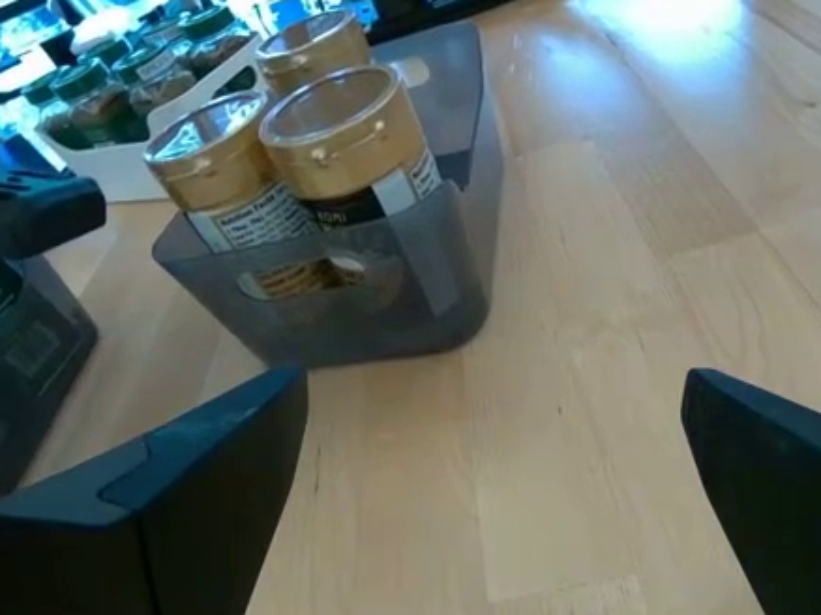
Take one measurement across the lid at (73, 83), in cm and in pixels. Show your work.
Real span ≈ 4.3 cm
Opposite edges: (56, 93), (105, 68)
Span in pixels = √((105 - 56)² + (93 - 68)²) = 55 px
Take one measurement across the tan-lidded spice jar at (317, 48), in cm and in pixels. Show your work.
Real span ≈ 5.4 cm
Opposite edges: (262, 69), (362, 32)
Span in pixels = √((362 - 262)² + (69 - 32)²) = 107 px
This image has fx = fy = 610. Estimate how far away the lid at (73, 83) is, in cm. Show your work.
Depth = focal length · real span / span in pixels = 610 · 4.3 / 55 = 47.7 cm
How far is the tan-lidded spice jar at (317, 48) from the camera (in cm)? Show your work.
Depth = focal length · real span / span in pixels = 610 · 5.4 / 107 = 30.8 cm
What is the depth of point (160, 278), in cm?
41.4
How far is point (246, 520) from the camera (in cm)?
8.0
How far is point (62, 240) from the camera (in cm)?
22.5
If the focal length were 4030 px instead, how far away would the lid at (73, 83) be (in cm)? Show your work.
Depth = focal length · real span / span in pixels = 4030 · 4.3 / 55 = 315.1 cm
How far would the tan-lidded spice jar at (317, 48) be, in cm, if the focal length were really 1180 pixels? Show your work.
Depth = focal length · real span / span in pixels = 1180 · 5.4 / 107 = 59.6 cm
